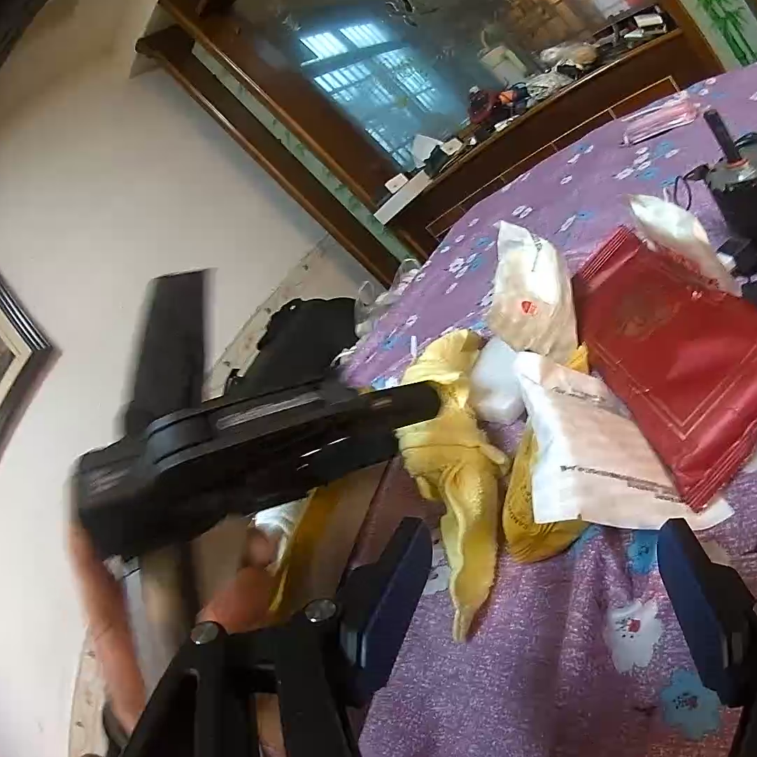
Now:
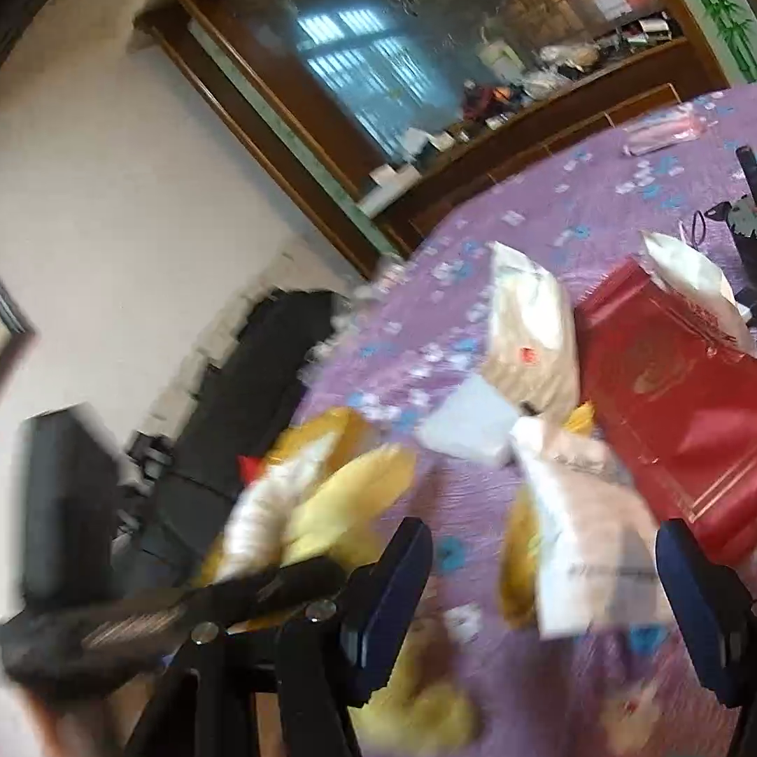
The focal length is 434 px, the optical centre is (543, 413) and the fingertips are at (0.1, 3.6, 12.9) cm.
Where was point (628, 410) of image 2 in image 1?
[622, 351]
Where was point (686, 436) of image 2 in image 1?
[673, 366]
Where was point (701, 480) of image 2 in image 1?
[688, 402]
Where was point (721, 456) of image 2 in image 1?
[706, 379]
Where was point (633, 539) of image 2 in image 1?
[625, 453]
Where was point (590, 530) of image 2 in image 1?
[582, 438]
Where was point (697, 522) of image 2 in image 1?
[687, 440]
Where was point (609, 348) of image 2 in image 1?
[605, 304]
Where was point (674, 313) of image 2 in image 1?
[664, 268]
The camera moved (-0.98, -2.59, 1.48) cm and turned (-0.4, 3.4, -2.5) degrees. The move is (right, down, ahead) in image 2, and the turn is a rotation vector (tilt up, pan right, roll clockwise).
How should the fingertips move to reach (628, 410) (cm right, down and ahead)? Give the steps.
Match in image 1: (622, 351)
Lens distortion: small
Corrected for the turn = (622, 351) rotated by (0.4, -3.4, 2.5) degrees = (598, 351)
Shift in y = 351 - 410 = -59 px
Pixels from centre = 351 - 413 = -62 px
Depth = (focal length * move down - pixels from centre * move ahead) / shift = (434 * (-2.59) - (-62) * 1.48) / (-59) = (-1124.06 - (-91.76)) / (-59) = -1032.3 / (-59) = 17.5 cm
Right of the camera = (x - centre x) * depth / focal length = (628 - 543) * 17.5 / 434 = 3.4 cm
Down from the camera = (y - centre y) * depth / focal length = (410 - 413) * 17.5 / 434 = -0.1 cm
From the fingertips = (right, down, depth) - fingertips = (3.4, -0.1, 17.5) - (0.1, 3.6, 12.9) = (3.3, -3.7, 4.6) cm
Between the fingers? no
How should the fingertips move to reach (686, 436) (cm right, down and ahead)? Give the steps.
Match in image 1: (673, 366)
Lens distortion: small
Corrected for the turn = (673, 366) rotated by (0.4, -3.4, 2.5) degrees = (647, 369)
Shift in y = 369 - 436 = -67 px
Pixels from centre = 369 - 413 = -44 px
Depth = (focal length * move down - pixels from centre * move ahead) / shift = (434 * (-2.59) - (-44) * 1.48) / (-67) = (-1124.06 - (-65.12)) / (-67) = -1058.94 / (-67) = 15.8 cm
Right of the camera ≈ 5.4 cm
Down from the camera ≈ 0.9 cm
From the fingertips = (right, down, depth) - fingertips = (5.4, 0.9, 15.8) - (0.1, 3.6, 12.9) = (5.3, -2.7, 2.9) cm
Between the fingers? no
